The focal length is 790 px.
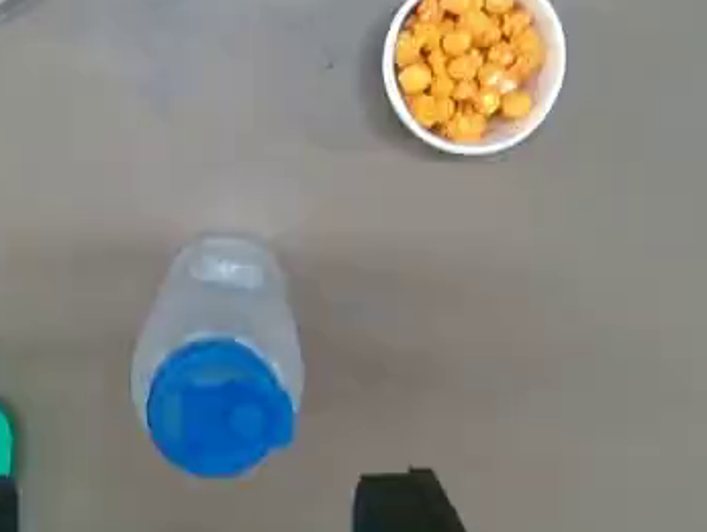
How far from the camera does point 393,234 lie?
603 mm

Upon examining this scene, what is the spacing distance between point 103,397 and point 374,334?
216 mm

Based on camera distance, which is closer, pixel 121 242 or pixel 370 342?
pixel 121 242

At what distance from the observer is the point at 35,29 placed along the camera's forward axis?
53.4 centimetres

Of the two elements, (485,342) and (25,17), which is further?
(485,342)

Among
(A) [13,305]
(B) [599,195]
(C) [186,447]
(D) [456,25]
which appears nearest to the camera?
(C) [186,447]

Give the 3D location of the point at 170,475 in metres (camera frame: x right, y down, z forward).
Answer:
(-0.145, 0.166, 0.619)

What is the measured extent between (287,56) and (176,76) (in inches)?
3.19

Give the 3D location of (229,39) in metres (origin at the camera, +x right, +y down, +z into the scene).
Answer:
(-0.089, -0.162, 0.556)

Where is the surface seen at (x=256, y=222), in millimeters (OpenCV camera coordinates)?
(-73, -33, 586)

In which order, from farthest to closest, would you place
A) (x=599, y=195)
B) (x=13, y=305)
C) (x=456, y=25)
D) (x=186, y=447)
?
(x=599, y=195) > (x=13, y=305) > (x=456, y=25) > (x=186, y=447)

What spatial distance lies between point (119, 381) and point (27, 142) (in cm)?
19.5

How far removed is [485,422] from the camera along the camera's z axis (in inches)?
25.40

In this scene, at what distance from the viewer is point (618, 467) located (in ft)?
2.196

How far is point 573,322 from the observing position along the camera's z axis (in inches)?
25.10

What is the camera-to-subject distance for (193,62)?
0.555 m

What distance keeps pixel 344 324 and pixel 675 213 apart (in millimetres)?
262

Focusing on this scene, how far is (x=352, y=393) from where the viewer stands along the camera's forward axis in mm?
625

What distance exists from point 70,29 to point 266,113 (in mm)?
153

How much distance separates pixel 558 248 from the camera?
2.045 ft

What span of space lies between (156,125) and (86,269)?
0.120 metres

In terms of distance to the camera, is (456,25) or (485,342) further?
(485,342)

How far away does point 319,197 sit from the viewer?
23.18 inches
